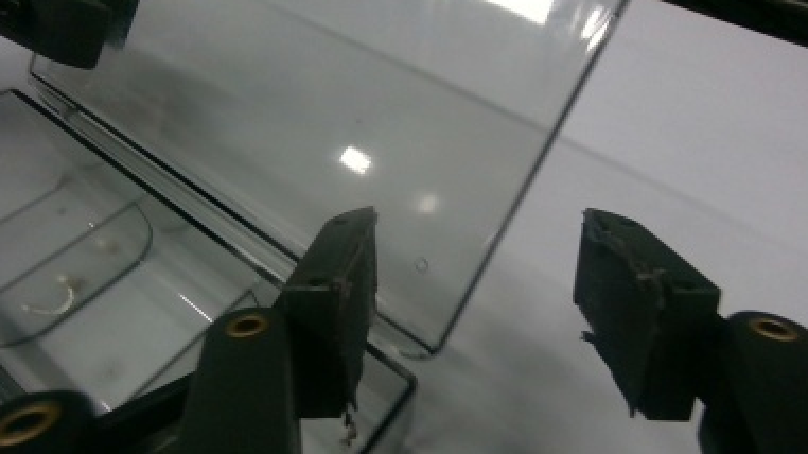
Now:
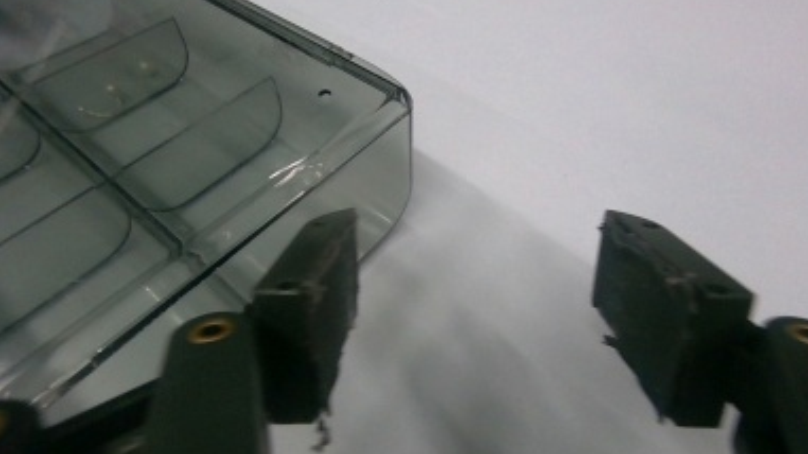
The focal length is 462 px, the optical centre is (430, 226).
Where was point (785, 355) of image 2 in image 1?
on the gripper
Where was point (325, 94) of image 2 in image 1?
hidden
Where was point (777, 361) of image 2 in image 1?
on the gripper
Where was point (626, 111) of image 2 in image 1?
hidden
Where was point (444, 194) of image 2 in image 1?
[445, 404]
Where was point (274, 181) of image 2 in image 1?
hidden
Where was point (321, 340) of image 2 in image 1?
on the gripper
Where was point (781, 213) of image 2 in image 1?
hidden
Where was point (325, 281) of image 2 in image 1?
on the gripper
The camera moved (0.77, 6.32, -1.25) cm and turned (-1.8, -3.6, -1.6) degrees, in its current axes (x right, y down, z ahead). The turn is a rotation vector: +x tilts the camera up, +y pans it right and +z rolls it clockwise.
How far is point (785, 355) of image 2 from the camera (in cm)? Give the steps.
In image 1: it moves with the camera, so can't triangulate
Estimated depth ~ 6.1 cm
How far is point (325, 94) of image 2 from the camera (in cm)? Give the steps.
In image 1: hidden, so can't triangulate
Estimated depth ~ 13.9 cm
